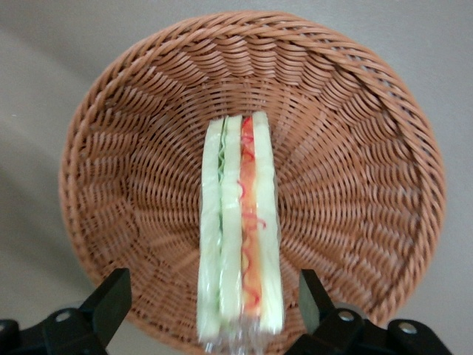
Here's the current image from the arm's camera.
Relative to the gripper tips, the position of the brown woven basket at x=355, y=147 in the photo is higher.
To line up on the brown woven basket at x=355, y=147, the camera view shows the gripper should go up.
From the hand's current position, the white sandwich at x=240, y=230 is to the right.
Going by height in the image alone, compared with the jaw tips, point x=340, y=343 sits lower.
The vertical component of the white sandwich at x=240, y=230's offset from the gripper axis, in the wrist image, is 2.0cm up.
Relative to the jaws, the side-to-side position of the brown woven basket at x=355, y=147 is 10.9cm right.
